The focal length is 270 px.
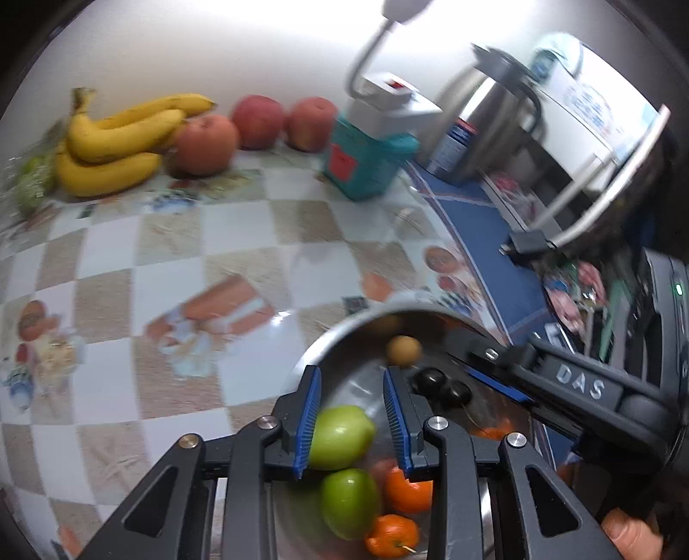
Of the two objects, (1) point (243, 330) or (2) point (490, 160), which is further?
(2) point (490, 160)

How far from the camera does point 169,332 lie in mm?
160

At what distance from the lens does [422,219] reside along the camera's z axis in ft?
1.048

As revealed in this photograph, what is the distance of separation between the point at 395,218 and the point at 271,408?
243 millimetres

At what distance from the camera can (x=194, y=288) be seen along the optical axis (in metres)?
0.181

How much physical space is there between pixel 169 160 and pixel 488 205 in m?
0.528

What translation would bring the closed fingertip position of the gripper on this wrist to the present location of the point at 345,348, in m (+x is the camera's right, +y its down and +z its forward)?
(-0.002, -0.004, 0.049)

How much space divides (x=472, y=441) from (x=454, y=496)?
0.077 feet

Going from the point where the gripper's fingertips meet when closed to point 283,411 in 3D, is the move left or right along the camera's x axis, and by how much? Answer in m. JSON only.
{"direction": "left", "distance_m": 0.021}

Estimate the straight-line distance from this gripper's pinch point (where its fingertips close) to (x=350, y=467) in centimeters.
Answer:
6.8

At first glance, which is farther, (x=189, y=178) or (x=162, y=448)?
(x=189, y=178)

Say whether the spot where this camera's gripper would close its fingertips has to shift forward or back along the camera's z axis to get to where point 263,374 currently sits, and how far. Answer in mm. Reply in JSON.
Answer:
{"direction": "forward", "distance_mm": 43}

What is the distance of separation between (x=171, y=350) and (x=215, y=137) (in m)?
0.205

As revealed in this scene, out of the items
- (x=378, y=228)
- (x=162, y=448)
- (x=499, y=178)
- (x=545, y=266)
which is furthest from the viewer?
(x=499, y=178)

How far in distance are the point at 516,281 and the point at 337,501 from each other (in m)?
0.372

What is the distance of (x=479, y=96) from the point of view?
286 millimetres

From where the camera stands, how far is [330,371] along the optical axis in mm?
174

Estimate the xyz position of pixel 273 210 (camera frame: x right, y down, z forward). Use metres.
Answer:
(-0.075, -0.092, 0.242)

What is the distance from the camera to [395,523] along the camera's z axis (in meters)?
0.129

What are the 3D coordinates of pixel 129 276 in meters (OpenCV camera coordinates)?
(-0.181, -0.022, 0.162)

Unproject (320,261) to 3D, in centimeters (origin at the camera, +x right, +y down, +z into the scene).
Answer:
(-2.6, -3.7, 23.1)

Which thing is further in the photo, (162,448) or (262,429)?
(162,448)

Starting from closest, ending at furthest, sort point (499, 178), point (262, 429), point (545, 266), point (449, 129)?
point (262, 429), point (449, 129), point (545, 266), point (499, 178)

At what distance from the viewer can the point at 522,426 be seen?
19.4cm

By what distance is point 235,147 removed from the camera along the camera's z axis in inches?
9.09

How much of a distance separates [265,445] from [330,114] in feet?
1.156

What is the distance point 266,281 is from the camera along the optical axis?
0.673 ft
